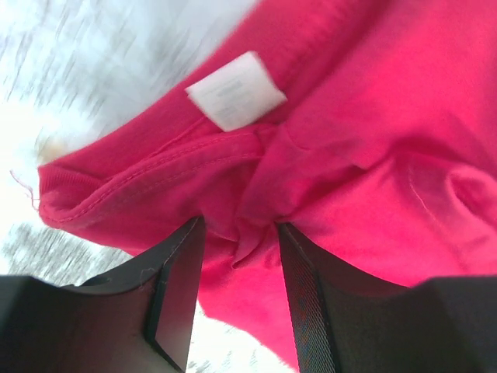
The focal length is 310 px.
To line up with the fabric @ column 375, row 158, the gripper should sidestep right.
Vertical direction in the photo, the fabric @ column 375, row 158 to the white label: up.
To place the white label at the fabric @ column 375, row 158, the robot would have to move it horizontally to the right in the image.
